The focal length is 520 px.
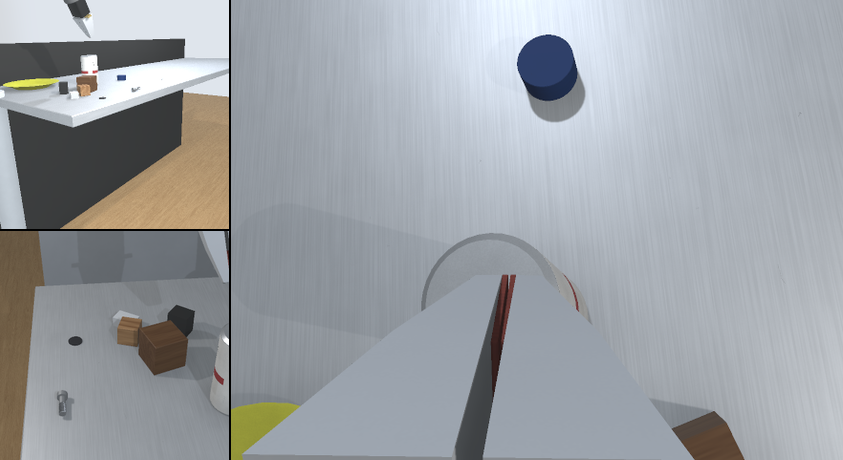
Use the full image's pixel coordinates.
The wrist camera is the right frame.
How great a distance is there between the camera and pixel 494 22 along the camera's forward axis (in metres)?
0.410

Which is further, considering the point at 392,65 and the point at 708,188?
the point at 392,65

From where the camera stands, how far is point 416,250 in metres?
0.381

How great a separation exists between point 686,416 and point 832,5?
291 millimetres

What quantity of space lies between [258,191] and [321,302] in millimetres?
112

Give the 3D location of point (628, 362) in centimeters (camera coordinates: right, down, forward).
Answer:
(5.9, 8.4, 33.4)

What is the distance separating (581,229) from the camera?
1.180ft

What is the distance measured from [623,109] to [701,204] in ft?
0.287

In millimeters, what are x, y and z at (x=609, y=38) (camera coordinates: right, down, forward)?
(53, -141, 387)

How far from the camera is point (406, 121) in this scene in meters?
0.407

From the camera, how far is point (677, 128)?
0.361m

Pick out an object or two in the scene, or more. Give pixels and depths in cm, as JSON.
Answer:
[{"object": "cylinder", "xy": [548, 67], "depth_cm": 36.7}]

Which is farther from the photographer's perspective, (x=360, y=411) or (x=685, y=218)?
(x=685, y=218)

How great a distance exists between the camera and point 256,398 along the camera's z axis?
382 millimetres

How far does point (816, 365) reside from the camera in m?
0.312

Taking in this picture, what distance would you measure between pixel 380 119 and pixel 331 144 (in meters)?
0.044

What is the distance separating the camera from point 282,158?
42.3 centimetres

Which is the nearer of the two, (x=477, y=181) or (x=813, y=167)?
(x=813, y=167)
